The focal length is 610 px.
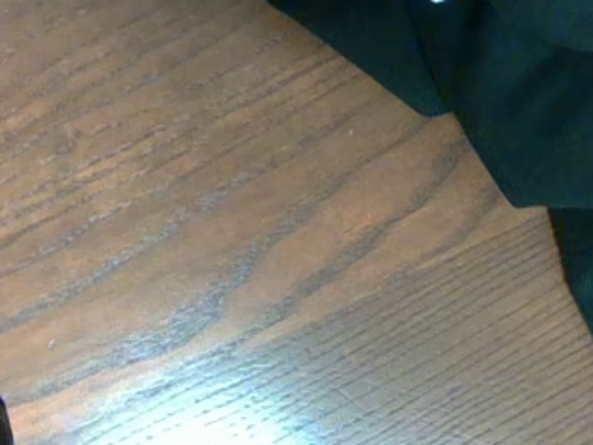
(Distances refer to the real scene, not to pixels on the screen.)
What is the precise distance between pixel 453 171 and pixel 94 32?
148 millimetres

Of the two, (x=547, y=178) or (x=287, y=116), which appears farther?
(x=287, y=116)

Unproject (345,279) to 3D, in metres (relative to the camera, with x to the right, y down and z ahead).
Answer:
(0.019, 0.022, 0.240)

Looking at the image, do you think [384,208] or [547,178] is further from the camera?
[384,208]

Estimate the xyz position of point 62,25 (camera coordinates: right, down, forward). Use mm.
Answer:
(-88, -74, 228)

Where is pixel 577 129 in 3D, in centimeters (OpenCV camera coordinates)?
(9.7, -3.2, 20.8)

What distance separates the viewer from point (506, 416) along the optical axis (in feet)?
0.812

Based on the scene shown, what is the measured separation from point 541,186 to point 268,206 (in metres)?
0.101

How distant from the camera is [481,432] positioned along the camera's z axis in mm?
247

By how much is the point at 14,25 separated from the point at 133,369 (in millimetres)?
138

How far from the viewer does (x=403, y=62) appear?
0.708 ft

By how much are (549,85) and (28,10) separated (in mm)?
191

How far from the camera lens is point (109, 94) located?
0.231m

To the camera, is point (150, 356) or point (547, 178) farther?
point (150, 356)

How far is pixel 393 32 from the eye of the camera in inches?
8.30

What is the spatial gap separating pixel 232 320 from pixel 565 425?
14.4cm

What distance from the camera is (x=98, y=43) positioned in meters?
0.229

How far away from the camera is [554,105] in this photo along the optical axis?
0.207 metres

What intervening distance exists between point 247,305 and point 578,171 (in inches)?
5.18

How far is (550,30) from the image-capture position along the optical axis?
0.186 metres

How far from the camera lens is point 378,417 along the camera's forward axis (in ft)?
0.801
